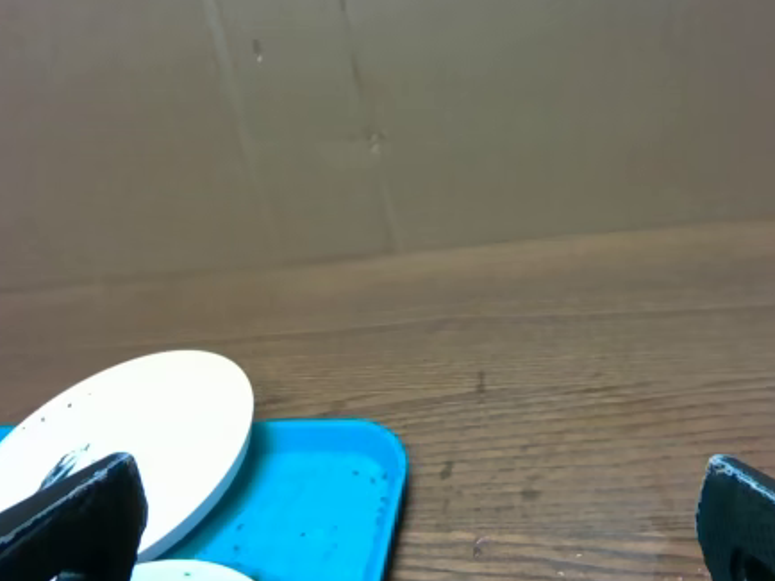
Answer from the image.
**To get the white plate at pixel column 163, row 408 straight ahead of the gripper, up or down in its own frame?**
Down.

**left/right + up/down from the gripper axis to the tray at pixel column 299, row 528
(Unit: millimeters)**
Left by 67 mm, down by 191 mm.

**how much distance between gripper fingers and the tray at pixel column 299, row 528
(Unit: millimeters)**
258 mm.

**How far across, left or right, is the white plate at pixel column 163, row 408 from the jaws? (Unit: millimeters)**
Left by 187 mm.

